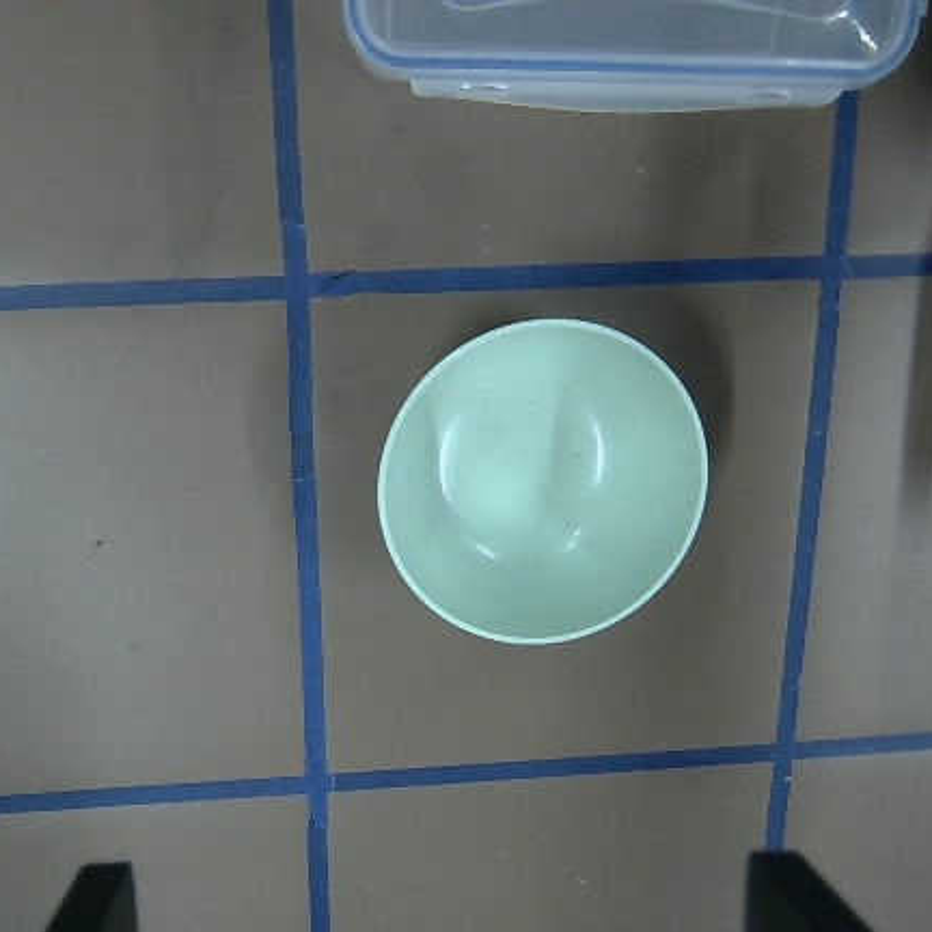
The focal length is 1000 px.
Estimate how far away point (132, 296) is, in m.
0.42
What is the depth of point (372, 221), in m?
0.42
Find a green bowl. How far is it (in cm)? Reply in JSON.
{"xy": [544, 454], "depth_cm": 45.3}
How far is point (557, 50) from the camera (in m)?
0.34
